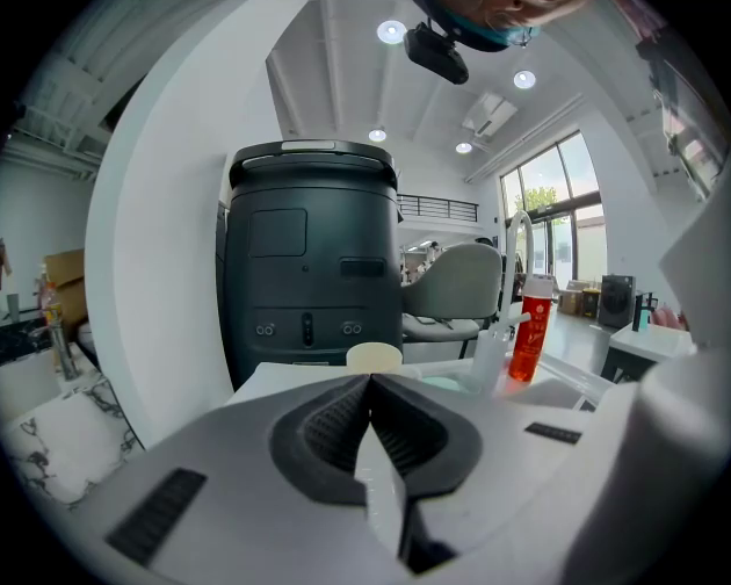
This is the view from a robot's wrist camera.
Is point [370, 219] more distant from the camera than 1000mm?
No.

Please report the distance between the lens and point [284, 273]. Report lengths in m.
0.406m.

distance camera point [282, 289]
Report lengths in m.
0.409m.

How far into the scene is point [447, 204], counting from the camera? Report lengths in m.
4.983m.

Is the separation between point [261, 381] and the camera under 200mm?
No.

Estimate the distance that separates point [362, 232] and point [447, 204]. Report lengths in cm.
589.7cm.

